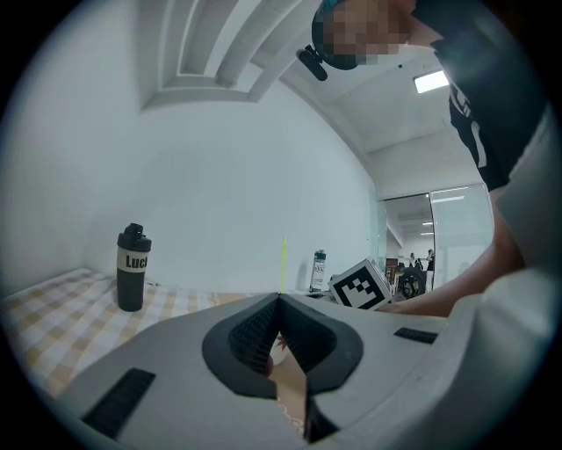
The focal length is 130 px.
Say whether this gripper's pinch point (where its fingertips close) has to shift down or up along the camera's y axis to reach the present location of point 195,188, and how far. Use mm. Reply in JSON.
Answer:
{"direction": "up", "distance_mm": 205}

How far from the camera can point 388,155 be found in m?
2.107

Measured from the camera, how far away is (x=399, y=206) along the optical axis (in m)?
2.534

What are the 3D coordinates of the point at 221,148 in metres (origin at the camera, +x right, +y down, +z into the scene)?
(-0.290, -0.367, 0.559)

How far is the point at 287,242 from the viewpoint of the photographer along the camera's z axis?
2.497 ft

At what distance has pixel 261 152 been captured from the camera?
693 millimetres

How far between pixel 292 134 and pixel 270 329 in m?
1.079

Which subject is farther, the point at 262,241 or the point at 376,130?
the point at 376,130

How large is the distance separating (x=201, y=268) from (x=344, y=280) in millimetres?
532

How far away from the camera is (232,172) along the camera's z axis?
1.932 feet

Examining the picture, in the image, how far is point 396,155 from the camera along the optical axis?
1987 mm

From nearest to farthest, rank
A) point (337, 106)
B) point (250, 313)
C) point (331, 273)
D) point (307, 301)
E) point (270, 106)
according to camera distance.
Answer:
point (250, 313), point (307, 301), point (270, 106), point (331, 273), point (337, 106)

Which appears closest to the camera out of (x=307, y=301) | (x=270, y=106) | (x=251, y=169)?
(x=307, y=301)

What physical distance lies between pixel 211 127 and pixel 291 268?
88.3cm

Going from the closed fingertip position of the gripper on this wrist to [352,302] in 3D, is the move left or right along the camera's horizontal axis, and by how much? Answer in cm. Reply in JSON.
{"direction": "right", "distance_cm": 8.6}

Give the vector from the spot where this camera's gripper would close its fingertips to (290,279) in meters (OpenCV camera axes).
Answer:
(0.043, 0.270, 0.644)

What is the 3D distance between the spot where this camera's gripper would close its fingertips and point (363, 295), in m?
0.112

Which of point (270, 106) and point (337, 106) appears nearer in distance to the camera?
point (270, 106)

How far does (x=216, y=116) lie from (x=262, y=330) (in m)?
0.856

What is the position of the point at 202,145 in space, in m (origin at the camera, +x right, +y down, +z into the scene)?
(-0.365, -0.366, 0.503)

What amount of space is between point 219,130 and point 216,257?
24.25 inches

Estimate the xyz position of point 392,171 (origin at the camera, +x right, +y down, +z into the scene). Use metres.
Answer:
(2.202, -1.050, 2.065)

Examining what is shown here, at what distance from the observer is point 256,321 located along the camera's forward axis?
70 mm

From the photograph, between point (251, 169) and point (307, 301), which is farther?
point (251, 169)

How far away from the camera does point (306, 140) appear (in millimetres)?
958

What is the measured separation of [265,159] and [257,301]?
758 mm

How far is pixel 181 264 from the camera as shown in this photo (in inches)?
17.14
